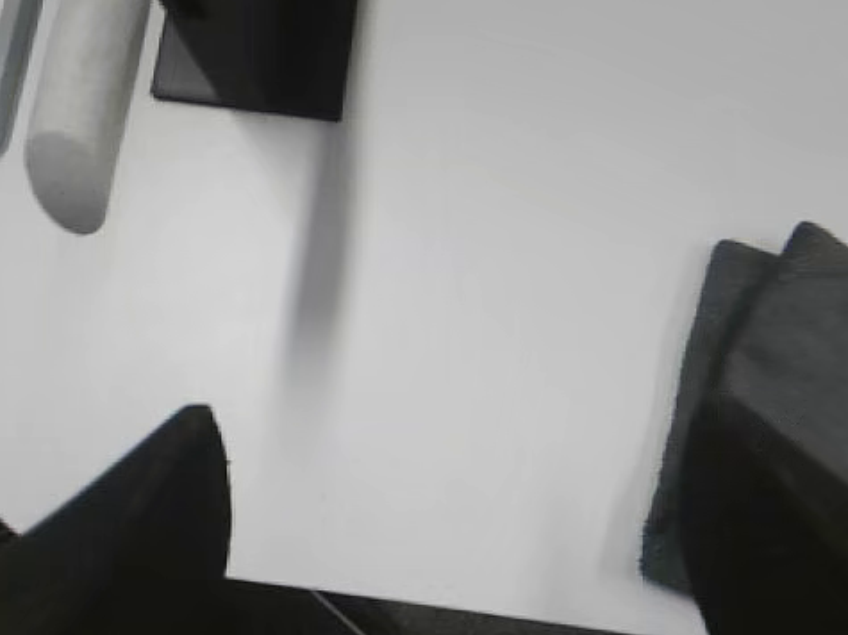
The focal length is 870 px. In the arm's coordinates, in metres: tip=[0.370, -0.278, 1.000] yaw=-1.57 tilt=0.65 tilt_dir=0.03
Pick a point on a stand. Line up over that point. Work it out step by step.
Stand: at (259, 2)
Where the gripper would land: (462, 483)
Gap right in the picture: about -0.075 m
Gap up in the picture: about 0.179 m
Picture right, in the arm's axes = (cos(yaw), sin(yaw)) = (cos(-1.57), sin(-1.57)) = (0.001, -1.000)
Picture up, in the arm's axes = (-sin(yaw), cos(yaw)) = (1.000, 0.001)
Move = gap right * picture right + gap up * picture up = -0.075 * (0.001, -1.000) + 0.179 * (1.000, 0.001) = (0.179, 0.075) m
Goal = tip + move = (0.370, -0.278) + (0.179, 0.075) = (0.549, -0.203) m
Distance to move = sqrt(0.179^2 + 0.075^2) = 0.194 m
Lined up already (within 0.02 m)? 0.194 >= 0.02, so no
